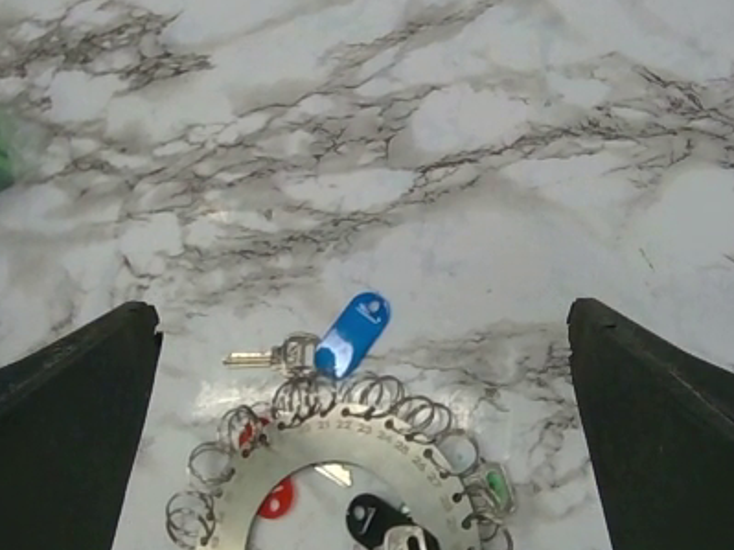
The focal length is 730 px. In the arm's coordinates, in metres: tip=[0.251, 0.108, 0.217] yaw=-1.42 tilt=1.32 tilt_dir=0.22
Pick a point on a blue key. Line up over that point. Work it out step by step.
Blue key: pixel (359, 326)
Spot straight below the gripper: (501, 452)
Gap right in the image ≈ -0.066 m
Gap up in the image ≈ 0.064 m
Image right, in the arm's axes = (cos(yaw), sin(yaw)) = (cos(-1.42), sin(-1.42)) = (0.150, -0.989)
Image up, in the arm's axes = (-sin(yaw), cos(yaw)) = (0.989, 0.150)
Move = gap right · image right + gap up · image up = -0.066 · (0.150, -0.989) + 0.064 · (0.989, 0.150) = (0.053, 0.075) m
Target = tip + move = (0.251, 0.108) + (0.053, 0.075) = (0.304, 0.183) m
Distance to move = √(0.053² + 0.075²) = 0.092 m
Lined up to begin with (within 0.02 m)? 0.092 ≥ 0.02, so no
